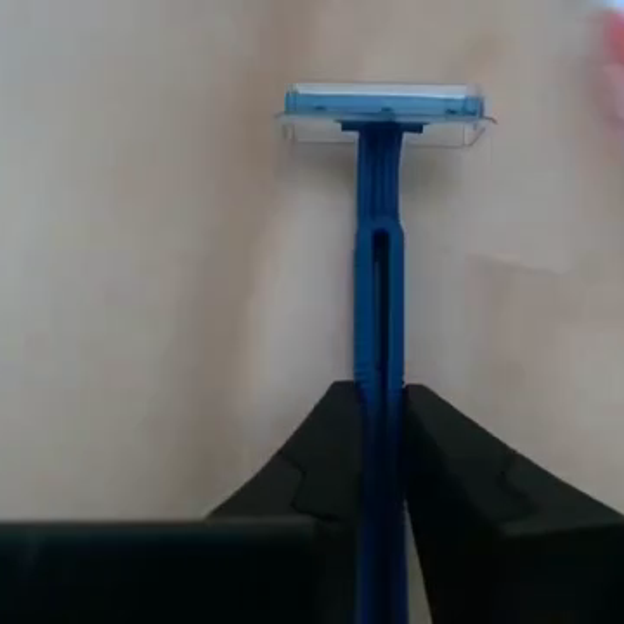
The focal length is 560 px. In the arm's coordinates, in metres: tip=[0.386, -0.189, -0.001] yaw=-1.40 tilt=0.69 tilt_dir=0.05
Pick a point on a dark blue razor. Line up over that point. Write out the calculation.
Dark blue razor: pixel (378, 227)
Going straight down, the gripper lands at: (380, 416)
Gap right in the image ≈ -0.003 m
Gap up in the image ≈ 0.032 m
Image right, in the arm's axes = (cos(yaw), sin(yaw)) = (cos(-1.40), sin(-1.40)) = (0.170, -0.985)
Image up, in the arm's axes = (-sin(yaw), cos(yaw)) = (0.985, 0.170)
Move = gap right × image right + gap up × image up = -0.003 × (0.170, -0.985) + 0.032 × (0.985, 0.170) = (0.031, 0.008) m
New position = tip + move = (0.386, -0.189) + (0.031, 0.008) = (0.417, -0.181) m
Length of the move = √(0.031² + 0.008²) = 0.032 m
Already lined up (within 0.02 m)? 0.032 ≥ 0.02, so no
